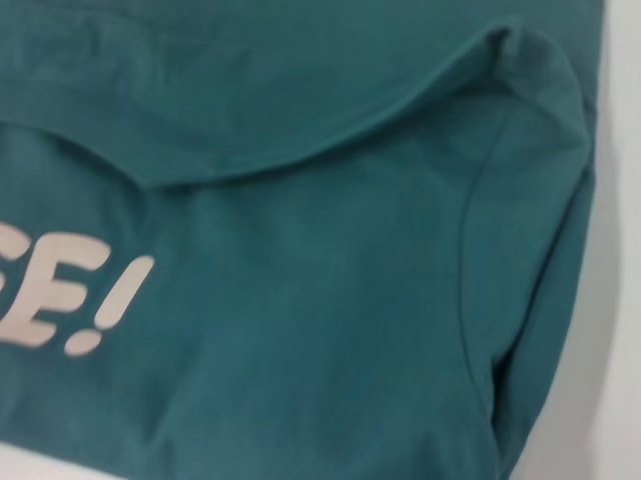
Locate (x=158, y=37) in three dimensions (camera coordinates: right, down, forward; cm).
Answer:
(-8.5, -10.3, 30.8)

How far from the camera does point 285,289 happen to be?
0.792ft

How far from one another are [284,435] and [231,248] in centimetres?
8.0

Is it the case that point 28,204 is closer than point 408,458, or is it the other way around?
point 408,458

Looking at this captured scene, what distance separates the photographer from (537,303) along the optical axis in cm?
23.2

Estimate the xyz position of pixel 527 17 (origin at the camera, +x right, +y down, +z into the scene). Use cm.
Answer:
(9.4, -10.6, 28.8)

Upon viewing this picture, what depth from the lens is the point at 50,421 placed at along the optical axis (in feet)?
0.759

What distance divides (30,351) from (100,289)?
0.116 feet

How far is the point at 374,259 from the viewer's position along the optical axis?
24.4cm

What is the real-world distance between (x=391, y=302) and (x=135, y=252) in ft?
0.363

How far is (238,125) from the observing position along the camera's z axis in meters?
0.280

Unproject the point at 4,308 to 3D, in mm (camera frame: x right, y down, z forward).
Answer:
(-134, 28, 255)

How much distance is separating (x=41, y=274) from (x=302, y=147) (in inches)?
4.89

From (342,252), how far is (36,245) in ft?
0.440

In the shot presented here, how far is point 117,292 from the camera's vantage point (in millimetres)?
252

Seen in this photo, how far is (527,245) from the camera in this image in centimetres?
23.6

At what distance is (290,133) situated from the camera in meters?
0.275

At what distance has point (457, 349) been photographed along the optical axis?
224 mm

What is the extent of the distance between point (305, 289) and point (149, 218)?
0.080m
